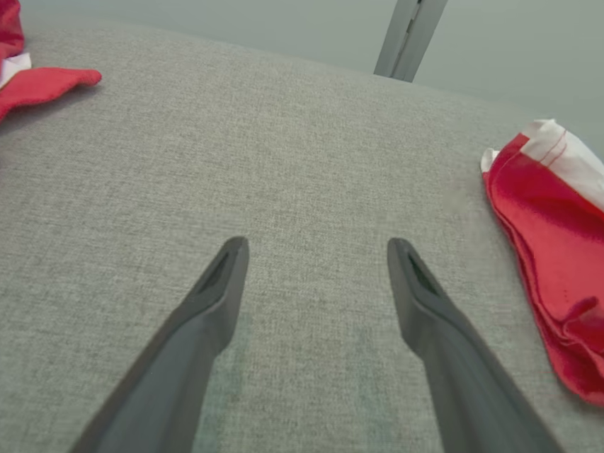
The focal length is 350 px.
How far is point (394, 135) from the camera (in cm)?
23.4
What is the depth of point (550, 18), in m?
0.536
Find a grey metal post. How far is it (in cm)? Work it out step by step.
Pixel: (411, 30)
Edges: (390, 22), (432, 36)
Span in pixels = √((432 - 390)² + (36 - 22)²) = 44 px
Actual span ≈ 7.4 cm
Distance from the camera = focal length · actual span / span in pixels = 350 · 7.4 / 44 = 58.9 cm
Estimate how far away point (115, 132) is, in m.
0.180
